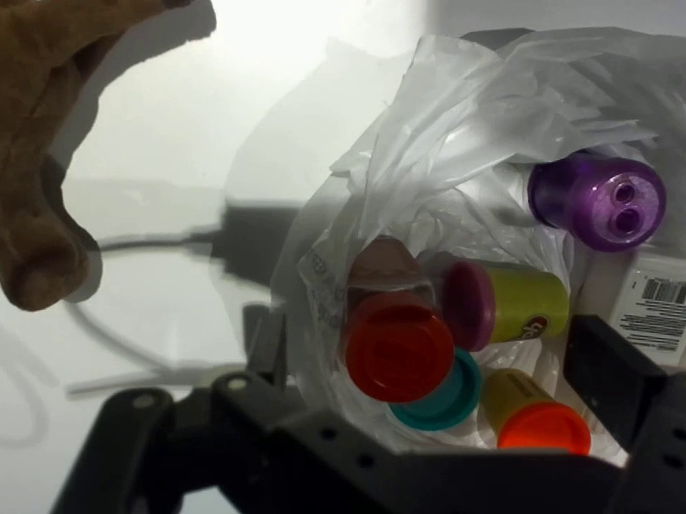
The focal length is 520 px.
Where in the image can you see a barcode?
[666,290]

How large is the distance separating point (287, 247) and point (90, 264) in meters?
0.11

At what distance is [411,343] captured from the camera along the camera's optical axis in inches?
8.08

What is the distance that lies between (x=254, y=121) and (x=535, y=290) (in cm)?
17.6

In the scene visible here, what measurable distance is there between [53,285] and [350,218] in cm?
14.5

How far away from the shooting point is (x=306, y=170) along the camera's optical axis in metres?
0.29

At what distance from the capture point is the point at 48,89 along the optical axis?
0.22m

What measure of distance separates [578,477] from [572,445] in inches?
9.22

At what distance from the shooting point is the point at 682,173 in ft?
0.91

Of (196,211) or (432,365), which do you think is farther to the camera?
(196,211)

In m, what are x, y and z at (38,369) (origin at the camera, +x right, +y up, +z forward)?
(-0.183, -0.068, 0.310)

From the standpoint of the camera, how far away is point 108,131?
27.3cm

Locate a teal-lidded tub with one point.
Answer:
[441,400]

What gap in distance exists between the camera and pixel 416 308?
204 mm

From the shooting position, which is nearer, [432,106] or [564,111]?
[432,106]

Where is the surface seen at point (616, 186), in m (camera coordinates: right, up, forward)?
(0.127, 0.033, 0.247)

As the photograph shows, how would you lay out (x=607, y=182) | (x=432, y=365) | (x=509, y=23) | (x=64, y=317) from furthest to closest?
(x=64, y=317) > (x=509, y=23) > (x=607, y=182) > (x=432, y=365)

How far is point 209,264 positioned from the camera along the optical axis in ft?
0.98

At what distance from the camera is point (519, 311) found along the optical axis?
0.28 metres
